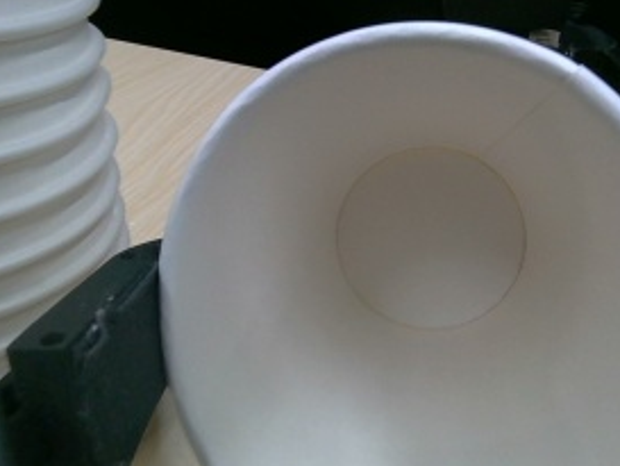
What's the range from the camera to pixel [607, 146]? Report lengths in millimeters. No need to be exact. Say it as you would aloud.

sixty-six millimetres

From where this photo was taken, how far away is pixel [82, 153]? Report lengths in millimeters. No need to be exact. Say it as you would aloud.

one hundred twenty-seven millimetres

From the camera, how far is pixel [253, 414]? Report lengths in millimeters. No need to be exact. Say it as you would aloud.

eighty-seven millimetres

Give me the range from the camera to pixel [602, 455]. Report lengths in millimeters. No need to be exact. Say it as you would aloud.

seventy-two millimetres

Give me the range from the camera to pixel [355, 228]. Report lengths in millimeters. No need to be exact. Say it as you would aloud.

one hundred fourteen millimetres

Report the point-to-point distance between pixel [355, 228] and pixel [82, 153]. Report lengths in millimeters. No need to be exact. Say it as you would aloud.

seventy-two millimetres

